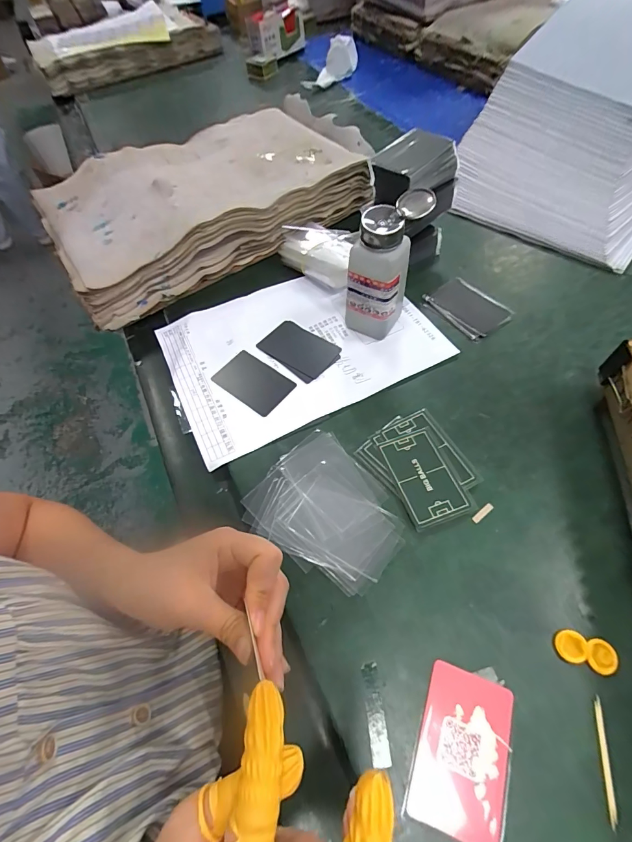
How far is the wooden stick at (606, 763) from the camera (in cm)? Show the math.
Edge pixels: (595, 696), (615, 831)
Actual span ≈ 8.7 cm
Apparent span = √((615 − 595)² + (831 − 696)²) = 136 px
Focal length ≈ 370 px
Distance from the camera = focal length × actual span / apparent span = 370 × 8.7 / 136 = 23.7 cm
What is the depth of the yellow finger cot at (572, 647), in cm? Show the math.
Edge pixels: (570, 629), (570, 664)
Actual span ≈ 2.5 cm
Apparent span = 664 − 629 = 35 px
Distance from the camera = focal length × actual span / apparent span = 370 × 2.5 / 35 = 26.4 cm
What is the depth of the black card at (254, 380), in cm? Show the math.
Edge pixels: (226, 363), (281, 402)
Actual span ≈ 7.6 cm
Apparent span = √((281 − 226)² + (402 − 363)²) = 67 px
Distance from the camera = focal length × actual span / apparent span = 370 × 7.6 / 67 = 42.0 cm
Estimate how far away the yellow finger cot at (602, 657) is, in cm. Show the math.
Edge pixels: (602, 639), (602, 676)
Actual span ≈ 2.6 cm
Apparent span = 676 − 639 = 37 px
Distance from the camera = focal length × actual span / apparent span = 370 × 2.6 / 37 = 26.0 cm
